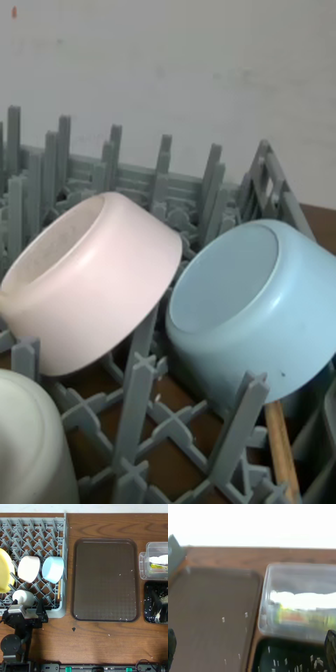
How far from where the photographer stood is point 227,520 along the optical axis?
21.53 inches

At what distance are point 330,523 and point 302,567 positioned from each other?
0.26 m

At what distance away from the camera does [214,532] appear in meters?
0.59

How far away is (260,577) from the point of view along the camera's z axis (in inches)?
18.43

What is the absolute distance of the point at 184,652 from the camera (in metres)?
0.33

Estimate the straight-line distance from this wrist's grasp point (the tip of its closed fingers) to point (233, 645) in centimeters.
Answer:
26.2

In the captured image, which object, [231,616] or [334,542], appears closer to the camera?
[231,616]

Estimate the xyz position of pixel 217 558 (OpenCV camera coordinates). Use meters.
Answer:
(-0.133, -0.115, 0.574)

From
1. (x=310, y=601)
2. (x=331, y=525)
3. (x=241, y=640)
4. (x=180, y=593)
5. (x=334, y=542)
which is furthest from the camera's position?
(x=334, y=542)

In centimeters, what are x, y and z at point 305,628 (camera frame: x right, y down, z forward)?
(11.7, 8.9, 33.6)

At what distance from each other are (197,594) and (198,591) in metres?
0.01

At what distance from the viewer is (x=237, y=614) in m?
0.39

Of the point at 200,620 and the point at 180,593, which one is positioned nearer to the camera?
the point at 200,620

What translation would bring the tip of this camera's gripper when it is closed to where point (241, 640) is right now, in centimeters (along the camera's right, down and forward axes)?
(-2.2, 8.4, 24.7)

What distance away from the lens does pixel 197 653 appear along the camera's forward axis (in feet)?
1.08

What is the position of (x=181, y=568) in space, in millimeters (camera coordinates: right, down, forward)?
(-260, -73, 549)

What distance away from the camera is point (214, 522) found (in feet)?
1.83

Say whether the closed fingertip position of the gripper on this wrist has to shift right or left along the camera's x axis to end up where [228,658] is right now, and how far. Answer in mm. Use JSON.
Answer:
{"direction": "left", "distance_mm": 47}

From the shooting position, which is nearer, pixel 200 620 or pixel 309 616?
pixel 309 616

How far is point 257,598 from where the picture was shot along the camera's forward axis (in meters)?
0.42

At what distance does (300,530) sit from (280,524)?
7.2 cm

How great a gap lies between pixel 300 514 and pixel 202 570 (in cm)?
37.5

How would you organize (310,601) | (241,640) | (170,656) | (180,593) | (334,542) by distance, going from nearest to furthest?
(170,656) → (241,640) → (310,601) → (180,593) → (334,542)

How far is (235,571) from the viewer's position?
19.69 inches

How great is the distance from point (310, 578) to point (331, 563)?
0.604 ft

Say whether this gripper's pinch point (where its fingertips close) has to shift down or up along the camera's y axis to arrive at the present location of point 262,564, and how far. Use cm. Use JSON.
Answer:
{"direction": "up", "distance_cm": 11.4}

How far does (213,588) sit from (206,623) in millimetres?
120
